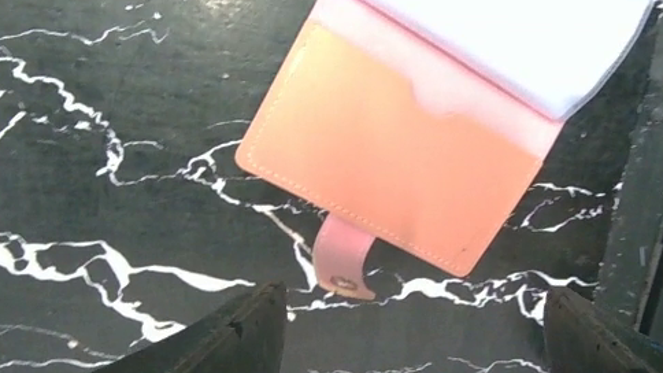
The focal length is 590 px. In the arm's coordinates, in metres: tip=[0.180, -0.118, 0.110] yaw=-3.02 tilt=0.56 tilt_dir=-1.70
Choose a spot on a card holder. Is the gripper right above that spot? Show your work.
Card holder: at (389, 135)
Spot straight below the gripper: (379, 197)
Offset right in the picture ≈ 0.004 m
Offset up in the picture ≈ 0.025 m
Picture right, in the arm's axes = (cos(yaw), sin(yaw)) = (cos(-3.02), sin(-3.02)) = (-0.993, -0.121)
Picture up, in the arm's axes = (-sin(yaw), cos(yaw)) = (0.121, -0.993)
Move = offset right * picture right + offset up * picture up = 0.004 * (-0.993, -0.121) + 0.025 * (0.121, -0.993) = (-0.001, -0.025) m
Target = tip + move = (0.180, -0.118) + (-0.001, -0.025) = (0.179, -0.143) m
Length of the move = sqrt((-0.001)^2 + (-0.025)^2) = 0.025 m
Lined up (within 0.02 m)? 0.025 >= 0.02, so no
